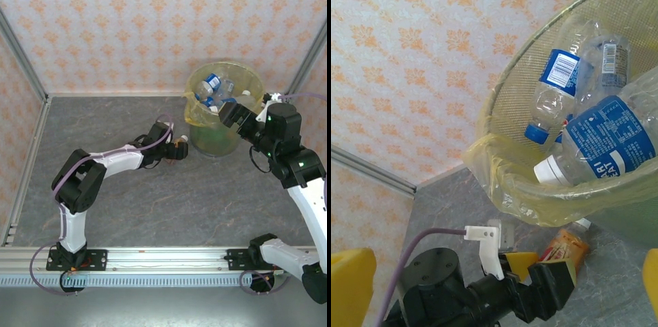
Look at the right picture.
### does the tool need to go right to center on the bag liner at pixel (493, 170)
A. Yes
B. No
B

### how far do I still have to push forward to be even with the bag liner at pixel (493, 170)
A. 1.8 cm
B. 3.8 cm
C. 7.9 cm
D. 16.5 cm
D

